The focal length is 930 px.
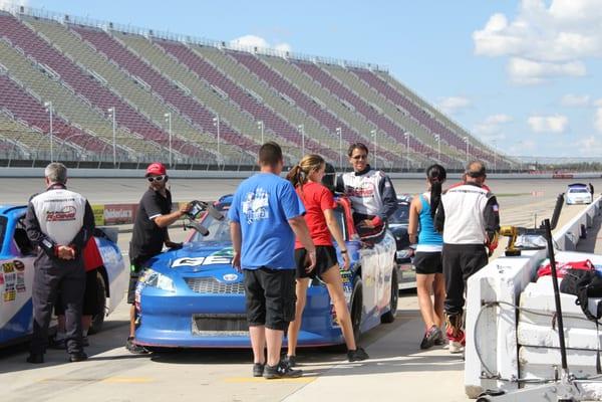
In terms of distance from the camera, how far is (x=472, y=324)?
5.57 meters

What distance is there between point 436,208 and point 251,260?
2.13 meters

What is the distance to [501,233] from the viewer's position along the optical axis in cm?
665

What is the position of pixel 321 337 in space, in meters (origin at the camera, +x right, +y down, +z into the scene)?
(0.17, 1.09, 7.49)

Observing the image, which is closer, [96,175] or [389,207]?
[389,207]

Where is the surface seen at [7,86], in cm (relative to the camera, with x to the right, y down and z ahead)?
(-1932, -750, 6147)

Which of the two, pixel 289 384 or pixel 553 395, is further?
pixel 289 384

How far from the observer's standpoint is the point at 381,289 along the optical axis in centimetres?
923

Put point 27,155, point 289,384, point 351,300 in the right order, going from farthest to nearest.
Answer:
point 27,155
point 351,300
point 289,384

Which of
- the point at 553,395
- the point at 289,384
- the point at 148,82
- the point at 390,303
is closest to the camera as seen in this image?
the point at 553,395

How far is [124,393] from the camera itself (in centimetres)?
646

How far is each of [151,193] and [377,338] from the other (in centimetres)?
258

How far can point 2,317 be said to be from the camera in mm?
7730

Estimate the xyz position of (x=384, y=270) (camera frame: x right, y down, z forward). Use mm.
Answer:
(845, 703, 9414)

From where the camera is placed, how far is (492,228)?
298 inches

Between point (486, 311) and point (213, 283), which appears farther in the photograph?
point (213, 283)

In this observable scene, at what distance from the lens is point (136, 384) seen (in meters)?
6.79

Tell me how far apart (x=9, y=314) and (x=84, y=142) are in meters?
52.0

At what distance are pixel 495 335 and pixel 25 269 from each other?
4432mm

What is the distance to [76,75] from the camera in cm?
6969

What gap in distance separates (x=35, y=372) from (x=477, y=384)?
3660 mm

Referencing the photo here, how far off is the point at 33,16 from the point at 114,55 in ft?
24.0

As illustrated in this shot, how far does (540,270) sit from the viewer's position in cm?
621
